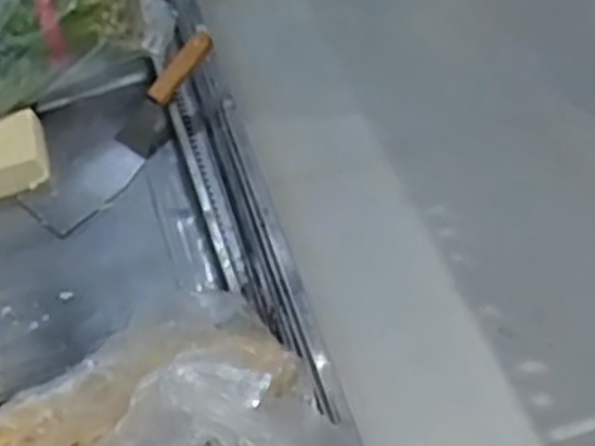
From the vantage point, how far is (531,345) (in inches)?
70.01

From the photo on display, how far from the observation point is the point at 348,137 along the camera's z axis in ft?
6.95

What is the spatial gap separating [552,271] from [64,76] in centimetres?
114.1

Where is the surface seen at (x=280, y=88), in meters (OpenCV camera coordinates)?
(-0.043, -0.339, 2.133)

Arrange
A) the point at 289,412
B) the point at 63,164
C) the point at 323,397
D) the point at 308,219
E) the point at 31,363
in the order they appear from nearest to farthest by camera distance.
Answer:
1. the point at 289,412
2. the point at 323,397
3. the point at 31,363
4. the point at 63,164
5. the point at 308,219

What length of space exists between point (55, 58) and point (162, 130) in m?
0.20

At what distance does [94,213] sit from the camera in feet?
3.96

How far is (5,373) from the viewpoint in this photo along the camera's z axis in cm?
103.7

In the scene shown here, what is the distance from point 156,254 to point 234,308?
9.41 inches

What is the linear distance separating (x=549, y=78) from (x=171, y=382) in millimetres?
2042

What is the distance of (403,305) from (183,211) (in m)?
0.81

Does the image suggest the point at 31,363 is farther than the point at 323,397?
Yes

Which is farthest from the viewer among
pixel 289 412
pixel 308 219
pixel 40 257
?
pixel 308 219

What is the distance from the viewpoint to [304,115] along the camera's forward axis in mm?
2113

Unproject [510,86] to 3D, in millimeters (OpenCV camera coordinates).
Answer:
(625, -399, 2470)

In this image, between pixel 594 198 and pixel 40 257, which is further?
pixel 594 198

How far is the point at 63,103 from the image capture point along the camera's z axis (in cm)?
133.3

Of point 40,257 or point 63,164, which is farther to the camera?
point 63,164

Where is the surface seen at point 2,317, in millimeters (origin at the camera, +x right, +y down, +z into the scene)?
(-377, 120, 1096)

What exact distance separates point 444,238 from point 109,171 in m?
0.94

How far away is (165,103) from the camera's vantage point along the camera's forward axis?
4.155ft

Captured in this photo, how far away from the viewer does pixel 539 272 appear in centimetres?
188.6

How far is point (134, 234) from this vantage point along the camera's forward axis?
1166 millimetres
